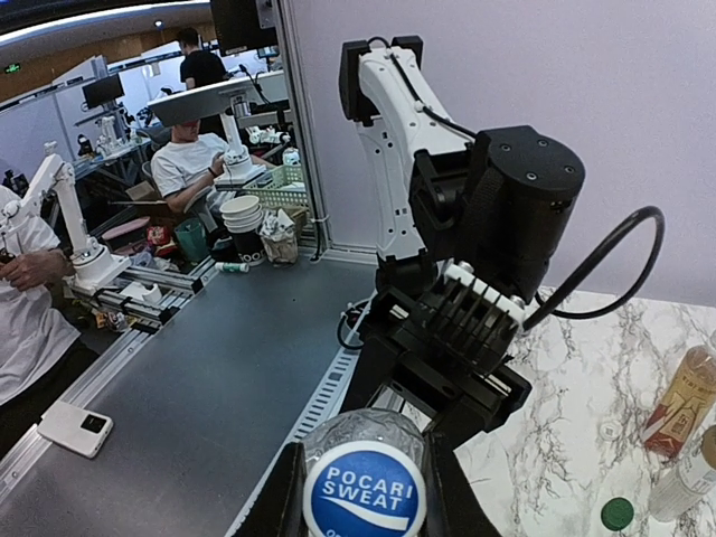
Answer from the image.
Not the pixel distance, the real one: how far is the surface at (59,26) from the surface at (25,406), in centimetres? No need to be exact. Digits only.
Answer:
525
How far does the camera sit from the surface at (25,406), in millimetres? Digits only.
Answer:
636
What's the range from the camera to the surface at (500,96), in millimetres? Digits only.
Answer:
569
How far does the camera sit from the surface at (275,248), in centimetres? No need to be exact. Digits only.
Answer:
80
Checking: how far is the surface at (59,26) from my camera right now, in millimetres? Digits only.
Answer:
3317
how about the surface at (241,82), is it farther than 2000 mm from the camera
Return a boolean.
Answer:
false
